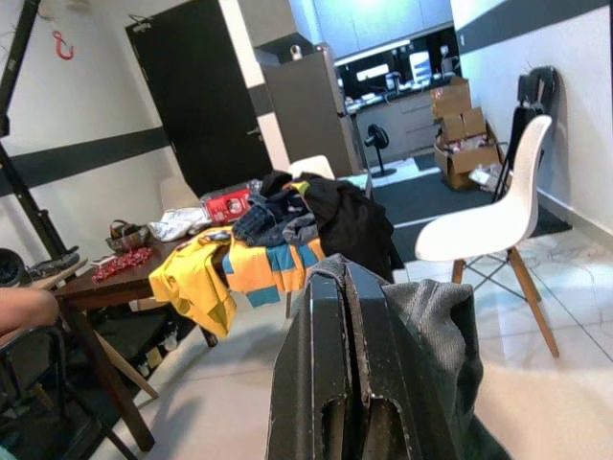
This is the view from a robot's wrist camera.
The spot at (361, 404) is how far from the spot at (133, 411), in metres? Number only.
1.490

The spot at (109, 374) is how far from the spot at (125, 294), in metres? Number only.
0.306

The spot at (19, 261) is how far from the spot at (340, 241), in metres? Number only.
0.986

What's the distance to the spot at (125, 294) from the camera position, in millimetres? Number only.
1136

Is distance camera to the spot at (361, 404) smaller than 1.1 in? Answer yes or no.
no

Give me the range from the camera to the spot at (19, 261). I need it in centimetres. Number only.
118.5

